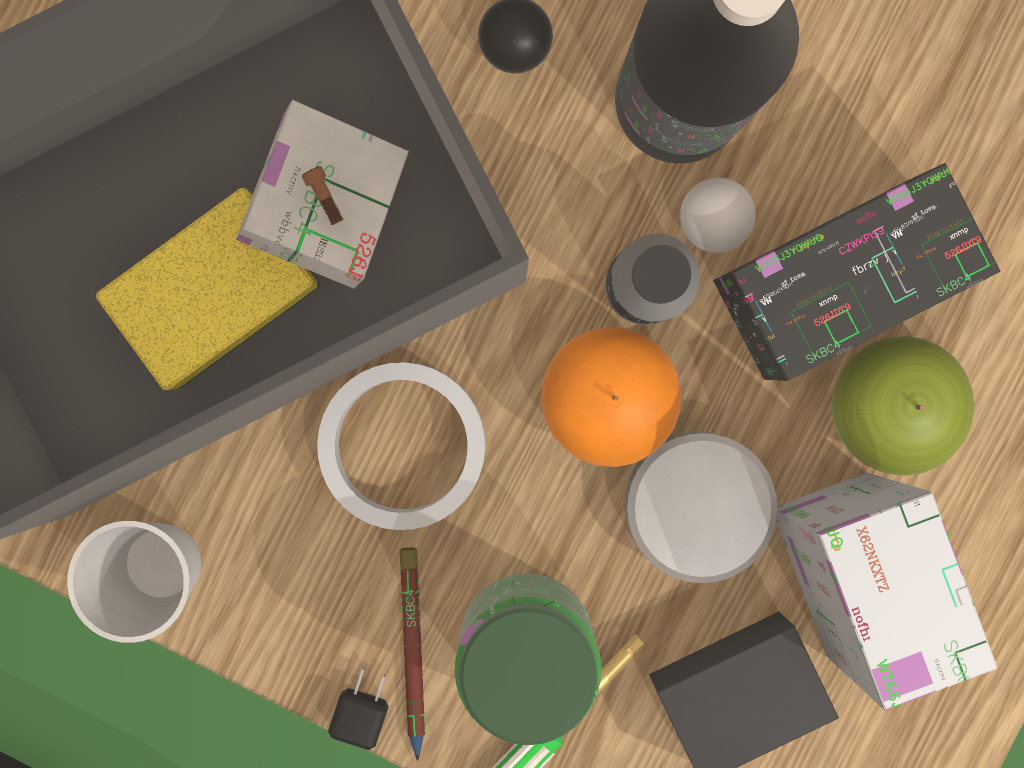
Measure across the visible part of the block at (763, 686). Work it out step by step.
Physical span ≈ 8.4 cm
Endpoints: (675, 729), (812, 663)
Span in pixels = √((812 - 675)² + (729 - 663)²) = 152 px
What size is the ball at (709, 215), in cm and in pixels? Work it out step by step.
Physical span ≈ 4.2 cm
Endpoints: (680, 215), (755, 215)
Span in pixels = 755 - 680 = 75 px
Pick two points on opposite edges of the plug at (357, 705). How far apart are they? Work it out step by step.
Physical span ≈ 2.9 cm
Endpoints: (338, 699), (385, 715)
Span in pixels = √((385 - 338)² + (715 - 699)²) = 50 px
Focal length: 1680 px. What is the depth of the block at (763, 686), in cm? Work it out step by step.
Distance = focal length × physical span / span in pixels = 1680 × 8.4 / 152 = 92.8 cm
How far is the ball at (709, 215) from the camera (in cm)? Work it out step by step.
Distance = focal length × physical span / span in pixels = 1680 × 4.2 / 75 = 94.1 cm
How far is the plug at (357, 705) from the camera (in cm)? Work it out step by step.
Distance = focal length × physical span / span in pixels = 1680 × 2.9 / 50 = 97.4 cm
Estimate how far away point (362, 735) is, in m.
0.962
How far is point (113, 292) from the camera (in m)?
0.947
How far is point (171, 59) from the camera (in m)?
0.923
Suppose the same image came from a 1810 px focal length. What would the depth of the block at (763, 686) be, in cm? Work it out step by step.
Distance = focal length × physical span / span in pixels = 1810 × 8.4 / 152 = 100.0 cm
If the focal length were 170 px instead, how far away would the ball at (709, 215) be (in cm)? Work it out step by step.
Distance = focal length × physical span / span in pixels = 170 × 4.2 / 75 = 9.5 cm
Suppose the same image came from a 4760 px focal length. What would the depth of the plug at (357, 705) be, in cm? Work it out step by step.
Distance = focal length × physical span / span in pixels = 4760 × 2.9 / 50 = 276.1 cm
